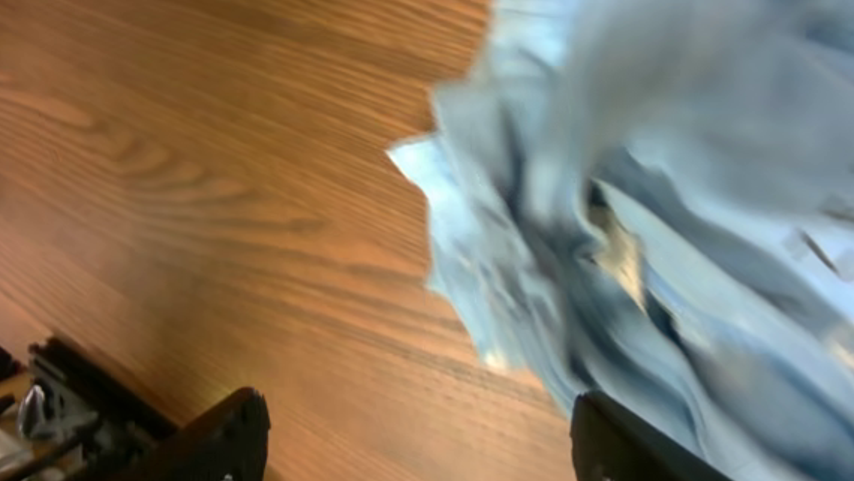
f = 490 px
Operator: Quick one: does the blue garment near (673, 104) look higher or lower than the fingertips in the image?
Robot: Higher
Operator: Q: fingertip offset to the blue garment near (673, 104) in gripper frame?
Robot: Right by 7.1 cm, up by 4.9 cm and forward by 6.8 cm
